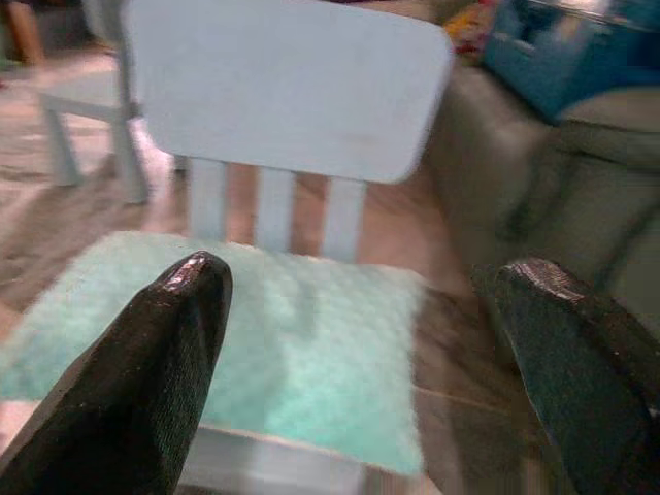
(1) Can you tell me which is farther away, point 401,85 or point 603,341?
Solution: point 401,85
(2) Can you tell me which is farther away, point 496,188 or point 260,120?
Solution: point 496,188
(3) Can you tell me which is farther away, point 272,473 or point 352,123?
Solution: point 352,123
(4) Check: point 226,244 nearer than 0.2 metres to camera? (yes/no)
Solution: no
(5) What's the straight distance from point 352,123 over to point 260,120, in m?
Solution: 0.109
